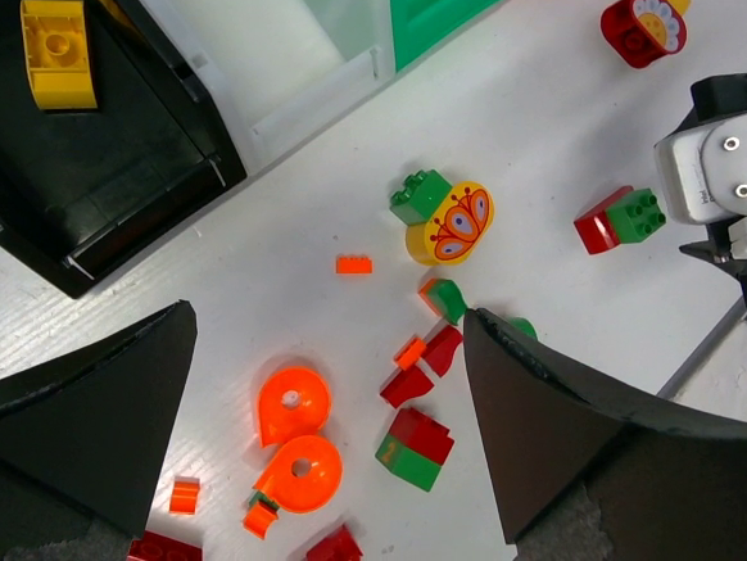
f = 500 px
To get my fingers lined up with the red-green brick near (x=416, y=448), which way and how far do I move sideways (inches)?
Estimate: 2.0 inches to the right.
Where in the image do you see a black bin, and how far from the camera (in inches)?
(x=94, y=163), 11.9 inches
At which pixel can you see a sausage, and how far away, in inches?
I'd need a view that shows the sausage, and this one doesn't.
